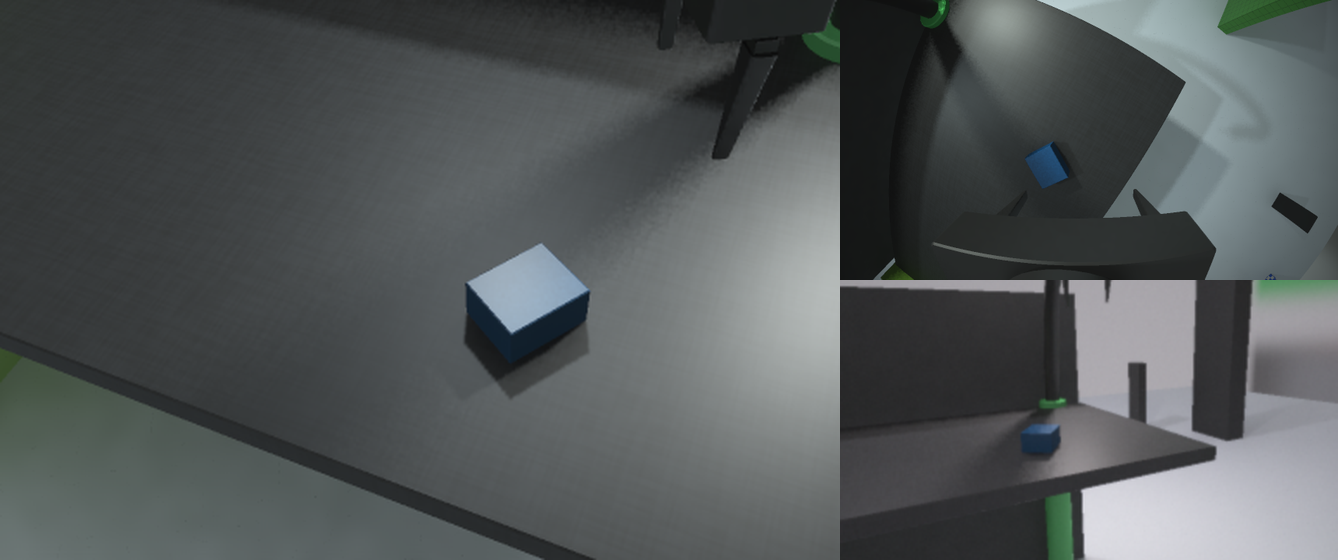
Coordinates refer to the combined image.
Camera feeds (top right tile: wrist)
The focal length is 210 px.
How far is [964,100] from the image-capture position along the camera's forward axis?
1.340ft

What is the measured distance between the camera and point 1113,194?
455 mm

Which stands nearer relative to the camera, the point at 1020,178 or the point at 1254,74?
the point at 1020,178

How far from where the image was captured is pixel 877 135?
0.388m

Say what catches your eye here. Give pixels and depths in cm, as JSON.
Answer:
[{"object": "block", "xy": [1048, 165], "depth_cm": 39.9}]

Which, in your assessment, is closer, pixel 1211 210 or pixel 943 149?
pixel 943 149

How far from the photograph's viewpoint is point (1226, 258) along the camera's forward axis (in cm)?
129.8

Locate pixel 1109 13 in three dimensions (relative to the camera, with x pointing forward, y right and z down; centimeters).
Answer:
(93.7, 10.3, -65.6)

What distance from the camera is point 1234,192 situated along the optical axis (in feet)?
3.797

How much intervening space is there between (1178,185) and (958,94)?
1.171 meters

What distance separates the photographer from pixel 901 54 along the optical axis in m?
0.363

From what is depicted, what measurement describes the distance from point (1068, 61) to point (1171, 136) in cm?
85.4

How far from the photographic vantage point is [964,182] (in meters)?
0.451

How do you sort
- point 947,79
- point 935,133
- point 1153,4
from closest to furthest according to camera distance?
point 947,79, point 935,133, point 1153,4

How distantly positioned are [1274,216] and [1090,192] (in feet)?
6.246

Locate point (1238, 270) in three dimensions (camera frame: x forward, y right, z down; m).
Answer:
(1.356, 1.454, 1.273)

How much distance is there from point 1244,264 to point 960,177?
2.305 meters

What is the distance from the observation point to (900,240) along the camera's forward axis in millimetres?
514
